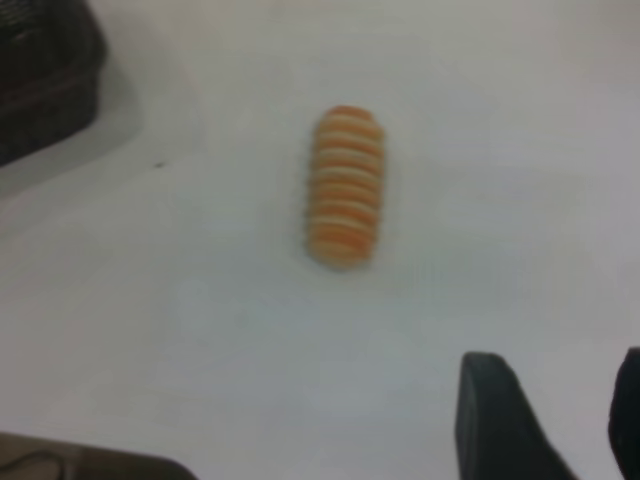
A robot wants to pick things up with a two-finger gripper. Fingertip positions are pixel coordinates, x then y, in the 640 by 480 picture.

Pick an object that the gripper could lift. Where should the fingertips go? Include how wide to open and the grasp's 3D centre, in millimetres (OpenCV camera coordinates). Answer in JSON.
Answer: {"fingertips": [[296, 185], [394, 193]], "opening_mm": 83, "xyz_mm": [25, -47, 512]}

